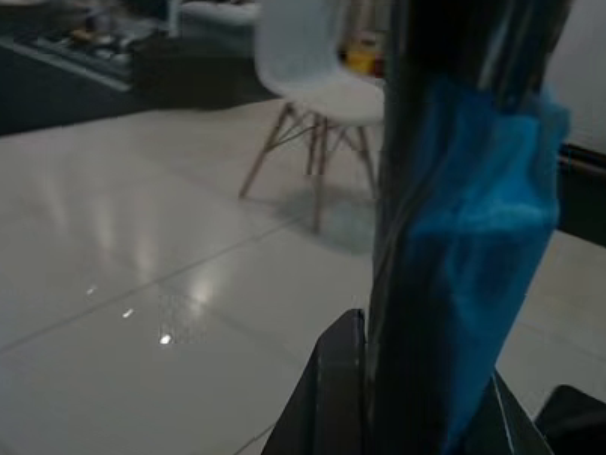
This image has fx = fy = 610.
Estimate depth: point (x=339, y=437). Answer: 72 mm
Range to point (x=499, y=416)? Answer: 73 mm
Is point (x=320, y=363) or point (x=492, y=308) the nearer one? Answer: point (x=492, y=308)
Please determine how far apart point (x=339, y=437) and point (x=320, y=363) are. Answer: 13 mm
